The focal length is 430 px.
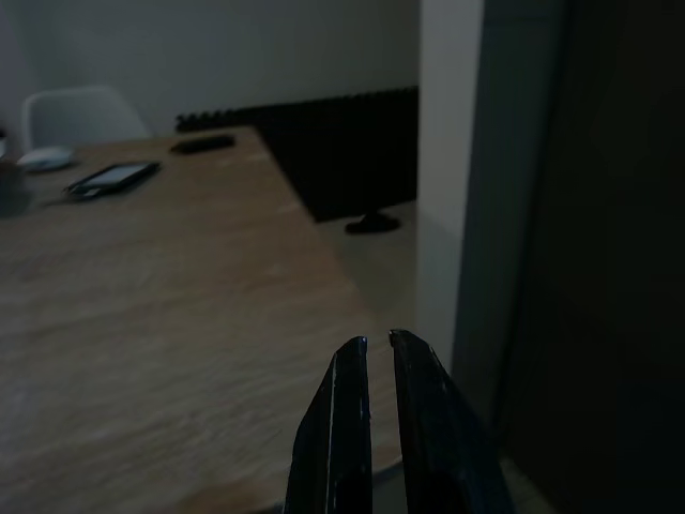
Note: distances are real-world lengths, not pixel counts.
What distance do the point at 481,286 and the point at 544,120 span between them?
11.65 inches

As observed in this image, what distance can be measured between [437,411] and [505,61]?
625 mm

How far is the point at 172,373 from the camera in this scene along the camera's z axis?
0.21m

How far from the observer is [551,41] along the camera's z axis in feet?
1.96

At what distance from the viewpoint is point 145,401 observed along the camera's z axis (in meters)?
0.20

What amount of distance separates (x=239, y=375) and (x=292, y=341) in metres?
0.03

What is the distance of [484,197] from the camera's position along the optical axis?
2.235 ft

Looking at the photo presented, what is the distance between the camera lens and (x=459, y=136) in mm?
648

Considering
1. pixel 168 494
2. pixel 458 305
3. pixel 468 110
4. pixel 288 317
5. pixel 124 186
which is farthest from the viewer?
pixel 458 305

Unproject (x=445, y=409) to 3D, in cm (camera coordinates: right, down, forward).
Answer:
(1.8, 2.8, 7.7)

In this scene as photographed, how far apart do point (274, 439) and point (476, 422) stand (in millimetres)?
118

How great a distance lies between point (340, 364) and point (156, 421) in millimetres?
136

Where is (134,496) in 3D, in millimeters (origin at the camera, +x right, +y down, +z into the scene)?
(-78, 91, 158)

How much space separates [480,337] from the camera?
837 millimetres

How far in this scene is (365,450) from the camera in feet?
0.23

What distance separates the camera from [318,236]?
1.134ft

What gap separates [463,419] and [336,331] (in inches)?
6.29

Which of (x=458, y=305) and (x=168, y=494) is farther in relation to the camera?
(x=458, y=305)

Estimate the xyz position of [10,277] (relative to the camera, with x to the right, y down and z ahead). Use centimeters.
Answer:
(-24.4, 1.8, 31.0)

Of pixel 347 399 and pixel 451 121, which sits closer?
pixel 347 399

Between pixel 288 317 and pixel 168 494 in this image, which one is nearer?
pixel 168 494

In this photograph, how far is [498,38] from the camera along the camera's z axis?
569mm

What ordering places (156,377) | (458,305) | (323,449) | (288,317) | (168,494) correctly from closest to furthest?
(323,449) → (168,494) → (156,377) → (288,317) → (458,305)
